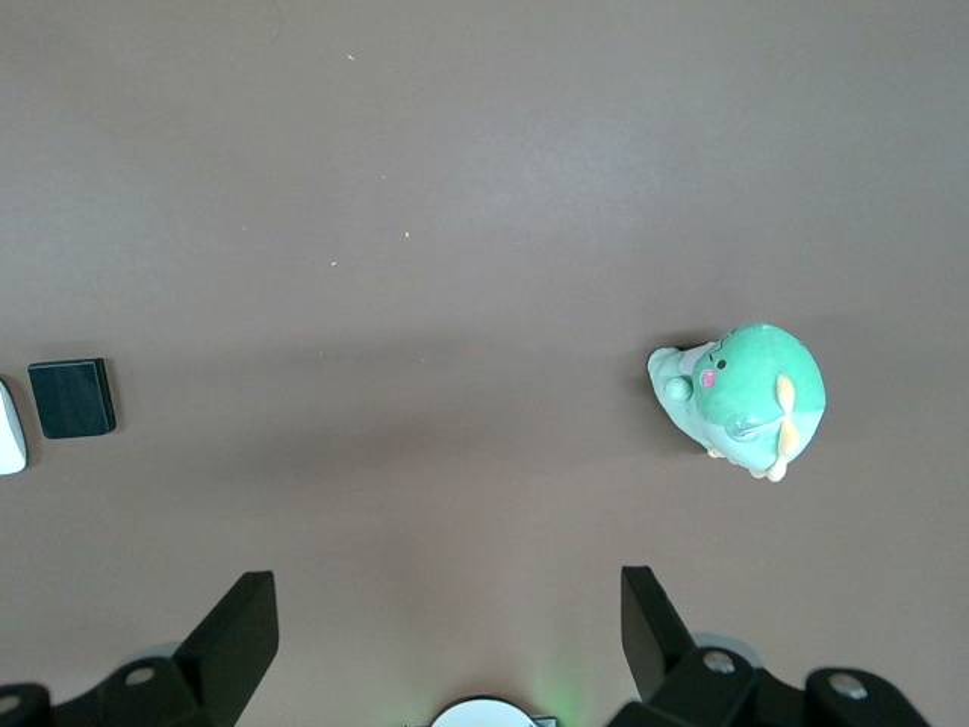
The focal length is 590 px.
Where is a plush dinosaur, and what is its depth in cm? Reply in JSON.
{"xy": [745, 393], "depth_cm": 47.1}
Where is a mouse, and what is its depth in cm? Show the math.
Location: (11, 435)
Endpoints: (13, 400), (13, 473)
Size in the image = 473 − 400 = 73 px
Real size ≈ 8.2 cm
Distance = focal length × real size ÷ size in the image = 590 × 8.2 ÷ 73 = 66.3 cm
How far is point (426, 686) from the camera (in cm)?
72.2
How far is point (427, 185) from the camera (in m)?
0.597
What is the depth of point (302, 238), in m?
0.608
